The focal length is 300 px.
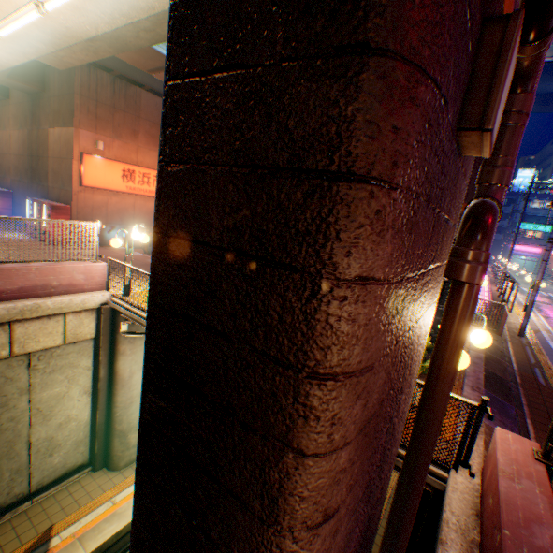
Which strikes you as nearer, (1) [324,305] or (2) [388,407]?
(1) [324,305]

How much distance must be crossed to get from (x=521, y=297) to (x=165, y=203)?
106ft

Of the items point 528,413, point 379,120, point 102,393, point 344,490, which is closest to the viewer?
point 379,120

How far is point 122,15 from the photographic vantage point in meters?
5.26

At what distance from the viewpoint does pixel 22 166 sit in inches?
746

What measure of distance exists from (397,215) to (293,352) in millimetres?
711

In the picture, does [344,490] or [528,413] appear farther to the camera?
[528,413]

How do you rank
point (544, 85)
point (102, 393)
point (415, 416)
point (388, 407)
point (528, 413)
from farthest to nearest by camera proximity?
point (544, 85), point (102, 393), point (528, 413), point (415, 416), point (388, 407)

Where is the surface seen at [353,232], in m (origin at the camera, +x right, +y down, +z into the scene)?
(0.29, -0.17, 1.13)

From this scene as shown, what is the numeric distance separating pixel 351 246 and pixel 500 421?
22.7 feet

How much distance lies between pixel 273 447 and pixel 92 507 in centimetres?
1150

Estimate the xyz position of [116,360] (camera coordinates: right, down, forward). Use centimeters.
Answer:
(-511, 269, 977)

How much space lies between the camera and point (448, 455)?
465 centimetres

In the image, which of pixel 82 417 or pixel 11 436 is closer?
pixel 11 436

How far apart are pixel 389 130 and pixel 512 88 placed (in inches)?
90.3

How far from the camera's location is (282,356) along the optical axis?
130cm

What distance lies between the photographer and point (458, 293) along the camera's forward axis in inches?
82.1

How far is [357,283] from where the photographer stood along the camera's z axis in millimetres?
1180

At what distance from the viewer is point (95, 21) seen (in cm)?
559

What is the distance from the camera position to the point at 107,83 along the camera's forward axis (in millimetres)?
15297

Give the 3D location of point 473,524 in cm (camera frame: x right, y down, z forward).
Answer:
(233, 292, 349)

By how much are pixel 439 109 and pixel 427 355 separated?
864 centimetres

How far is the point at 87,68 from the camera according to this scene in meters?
14.5
